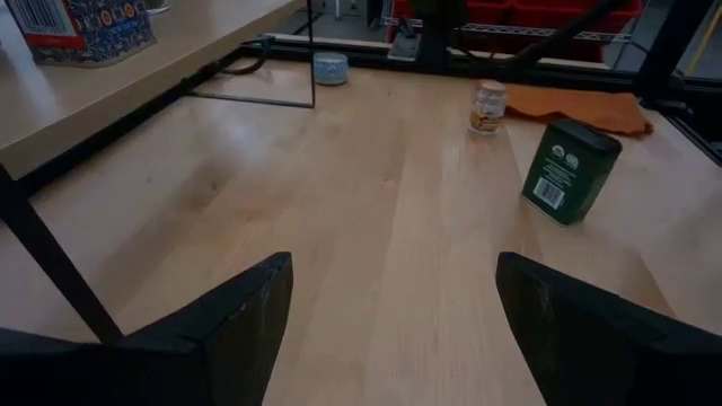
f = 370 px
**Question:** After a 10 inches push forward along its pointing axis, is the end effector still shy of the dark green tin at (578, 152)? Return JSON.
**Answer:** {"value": false}

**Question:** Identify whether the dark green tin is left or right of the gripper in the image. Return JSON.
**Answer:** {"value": "right"}

